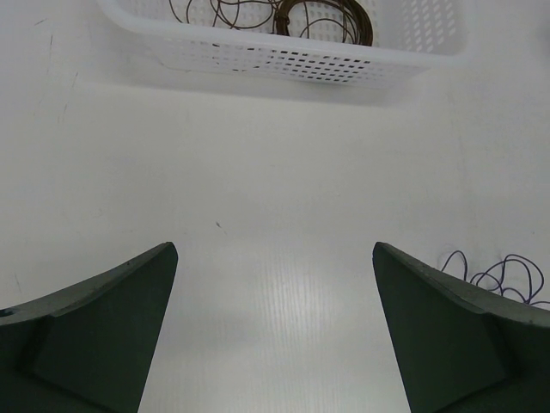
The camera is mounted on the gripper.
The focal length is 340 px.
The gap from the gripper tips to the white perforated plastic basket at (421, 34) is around 36 cm.
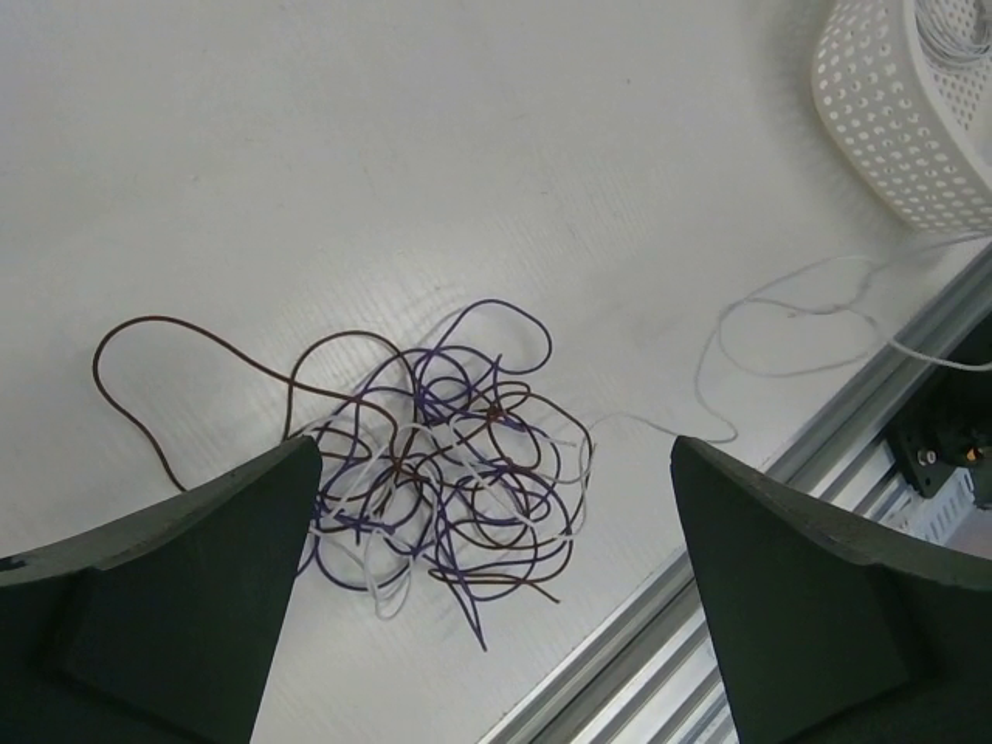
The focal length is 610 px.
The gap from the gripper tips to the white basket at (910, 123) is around 40 cm.
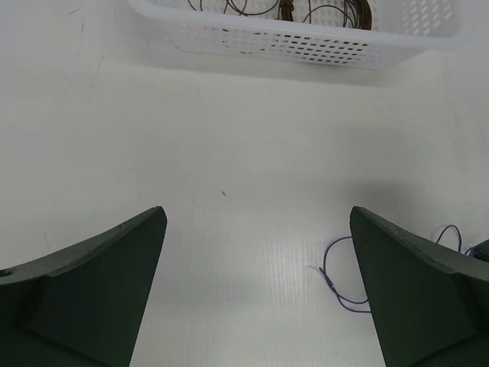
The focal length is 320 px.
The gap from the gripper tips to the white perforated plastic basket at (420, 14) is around 37 cm.
